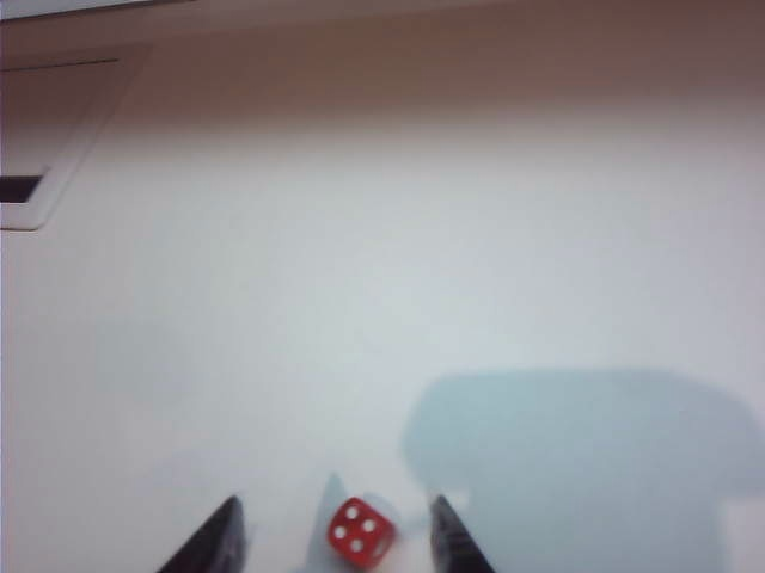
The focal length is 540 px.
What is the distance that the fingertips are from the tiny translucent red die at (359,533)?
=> 3.7 cm
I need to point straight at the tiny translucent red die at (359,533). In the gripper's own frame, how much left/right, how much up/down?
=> right: 0.2 cm / down: 3.3 cm
